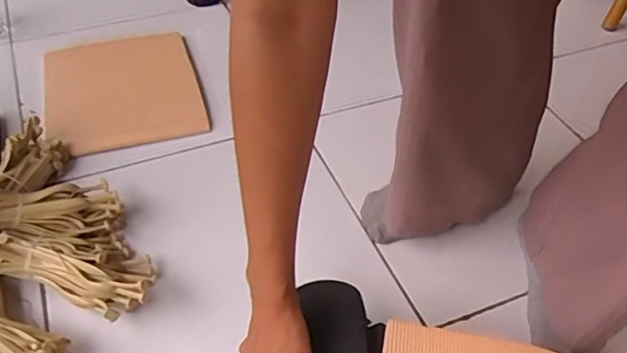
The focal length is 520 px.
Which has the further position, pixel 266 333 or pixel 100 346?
pixel 100 346

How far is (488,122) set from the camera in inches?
21.48

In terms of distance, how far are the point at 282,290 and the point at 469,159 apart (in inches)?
11.17

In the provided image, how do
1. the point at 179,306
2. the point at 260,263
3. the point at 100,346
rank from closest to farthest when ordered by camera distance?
the point at 260,263, the point at 100,346, the point at 179,306

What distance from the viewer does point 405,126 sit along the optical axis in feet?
1.687

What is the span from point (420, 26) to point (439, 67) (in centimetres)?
4.3

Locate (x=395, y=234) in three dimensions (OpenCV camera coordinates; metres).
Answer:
(0.097, 0.070, 0.606)

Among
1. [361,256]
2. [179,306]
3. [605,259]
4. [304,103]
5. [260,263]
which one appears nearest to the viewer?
[304,103]

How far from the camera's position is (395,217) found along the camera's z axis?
590 mm

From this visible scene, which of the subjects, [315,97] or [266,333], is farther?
[266,333]

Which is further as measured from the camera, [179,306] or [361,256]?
[361,256]

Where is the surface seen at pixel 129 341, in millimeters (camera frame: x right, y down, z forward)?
(-203, 182, 554)

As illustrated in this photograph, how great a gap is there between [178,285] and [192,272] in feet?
0.079

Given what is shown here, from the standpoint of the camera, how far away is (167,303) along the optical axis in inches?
23.49

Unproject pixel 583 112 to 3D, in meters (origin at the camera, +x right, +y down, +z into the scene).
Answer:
(0.545, -0.124, 1.070)

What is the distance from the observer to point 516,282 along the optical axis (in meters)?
0.669

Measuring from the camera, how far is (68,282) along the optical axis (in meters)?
0.555

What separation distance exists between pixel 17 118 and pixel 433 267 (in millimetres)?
651

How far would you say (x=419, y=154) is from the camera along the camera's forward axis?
53.4 cm

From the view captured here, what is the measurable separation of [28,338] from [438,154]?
0.455 m

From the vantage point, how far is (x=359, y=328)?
46.3cm

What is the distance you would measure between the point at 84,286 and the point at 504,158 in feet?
1.614

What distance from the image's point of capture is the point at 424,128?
0.514 metres
